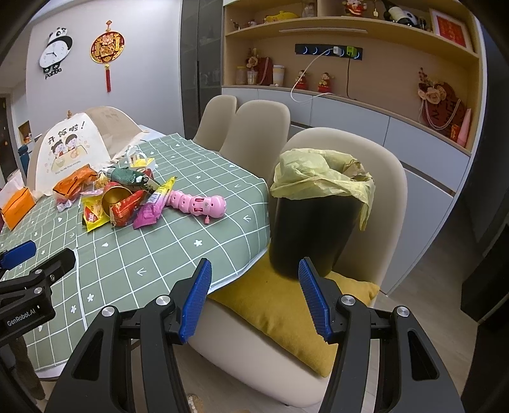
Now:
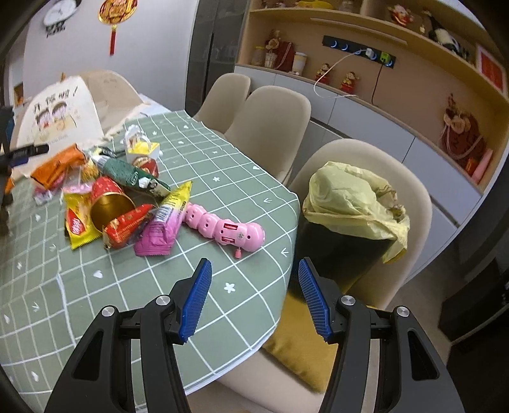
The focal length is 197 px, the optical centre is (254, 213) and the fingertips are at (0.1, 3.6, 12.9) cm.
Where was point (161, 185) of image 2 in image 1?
[152, 181]
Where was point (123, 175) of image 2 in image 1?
[125, 178]
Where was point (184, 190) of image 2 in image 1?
[169, 182]
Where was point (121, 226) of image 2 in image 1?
[122, 206]
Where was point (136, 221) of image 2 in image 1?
[133, 201]
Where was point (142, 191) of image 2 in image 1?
[138, 185]
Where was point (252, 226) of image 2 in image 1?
[215, 197]
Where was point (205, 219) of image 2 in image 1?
[182, 198]
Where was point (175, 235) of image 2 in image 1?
[160, 210]
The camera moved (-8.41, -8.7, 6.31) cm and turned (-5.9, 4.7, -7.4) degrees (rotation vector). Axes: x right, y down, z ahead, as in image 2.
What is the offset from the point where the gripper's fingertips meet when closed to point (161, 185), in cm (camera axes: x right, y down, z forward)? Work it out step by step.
Match in image 1: (152, 181)
Lens distortion: too large to triangulate
Depth by eye ≈ 25.5 cm
Right of the camera ≈ -13.3 cm
Down from the camera ≈ -4.0 cm
Offset = (right, down, depth) - fingertips = (-13.3, -4.0, 25.5) - (0.1, 3.6, 12.9) = (-13.4, -7.6, 12.6) cm
Between the fingers? no
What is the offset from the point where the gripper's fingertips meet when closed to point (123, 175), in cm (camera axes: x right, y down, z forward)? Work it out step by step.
Match in image 1: (125, 178)
Lens distortion: too large to triangulate
Depth by eye ≈ 24.9 cm
Right of the camera ≈ -20.2 cm
Down from the camera ≈ -5.9 cm
Offset = (right, down, depth) - fingertips = (-20.2, -5.9, 24.9) - (0.1, 3.6, 12.9) = (-20.3, -9.5, 12.0) cm
Between the fingers? no
